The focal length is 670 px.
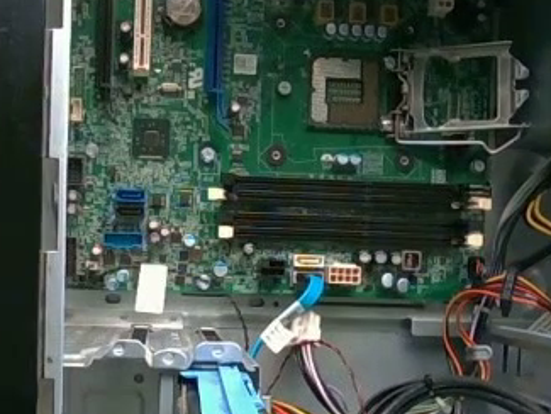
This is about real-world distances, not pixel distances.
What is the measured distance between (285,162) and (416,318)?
0.396 feet

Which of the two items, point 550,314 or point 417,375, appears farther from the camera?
point 417,375

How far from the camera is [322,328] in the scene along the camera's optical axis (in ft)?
1.315

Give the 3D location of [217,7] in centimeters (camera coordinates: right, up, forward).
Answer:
(-3.4, 11.1, 39.1)

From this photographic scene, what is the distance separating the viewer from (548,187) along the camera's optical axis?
1.311 feet

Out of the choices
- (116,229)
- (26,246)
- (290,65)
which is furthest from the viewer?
(290,65)

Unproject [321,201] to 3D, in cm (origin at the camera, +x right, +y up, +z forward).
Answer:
(2.5, 0.3, 38.8)

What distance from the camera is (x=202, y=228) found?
1.250 feet

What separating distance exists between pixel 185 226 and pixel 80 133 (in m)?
0.079

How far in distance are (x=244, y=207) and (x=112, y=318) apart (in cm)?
9.8

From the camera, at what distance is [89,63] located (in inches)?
14.84

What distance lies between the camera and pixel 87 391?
37.7 cm

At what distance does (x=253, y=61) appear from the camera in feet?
1.291

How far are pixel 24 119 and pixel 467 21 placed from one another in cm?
28.5

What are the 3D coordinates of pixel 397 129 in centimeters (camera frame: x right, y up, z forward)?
(6.8, 4.3, 40.1)

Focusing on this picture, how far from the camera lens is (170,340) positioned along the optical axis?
273 millimetres

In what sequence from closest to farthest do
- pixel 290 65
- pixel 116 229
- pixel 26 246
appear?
1. pixel 26 246
2. pixel 116 229
3. pixel 290 65

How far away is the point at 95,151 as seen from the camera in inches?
14.68

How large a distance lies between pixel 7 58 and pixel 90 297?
7.26 inches

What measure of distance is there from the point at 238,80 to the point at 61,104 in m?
0.175

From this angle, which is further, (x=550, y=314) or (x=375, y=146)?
(x=375, y=146)

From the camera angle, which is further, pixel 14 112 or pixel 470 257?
pixel 470 257

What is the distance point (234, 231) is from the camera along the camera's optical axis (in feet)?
1.240
